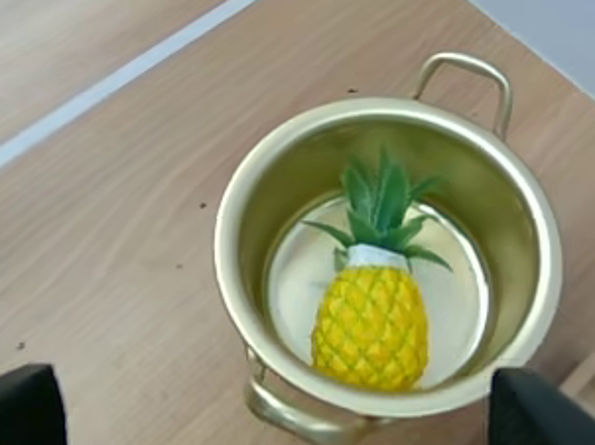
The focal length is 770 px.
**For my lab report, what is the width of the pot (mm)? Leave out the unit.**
163

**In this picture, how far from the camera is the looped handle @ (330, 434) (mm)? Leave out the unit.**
299

